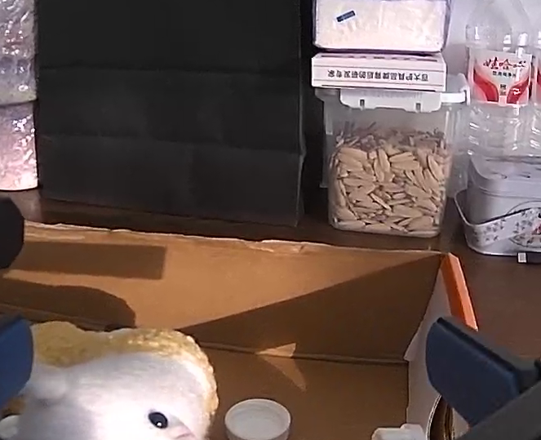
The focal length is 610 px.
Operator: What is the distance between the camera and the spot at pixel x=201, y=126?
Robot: About 50.8 cm
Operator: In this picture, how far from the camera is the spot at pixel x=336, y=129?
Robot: About 47.4 cm
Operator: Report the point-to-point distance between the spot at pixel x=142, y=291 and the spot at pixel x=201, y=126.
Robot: About 20.8 cm
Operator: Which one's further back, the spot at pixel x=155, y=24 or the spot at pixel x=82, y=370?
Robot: The spot at pixel x=155, y=24
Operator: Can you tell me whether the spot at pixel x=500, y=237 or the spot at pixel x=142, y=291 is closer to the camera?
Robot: The spot at pixel x=142, y=291
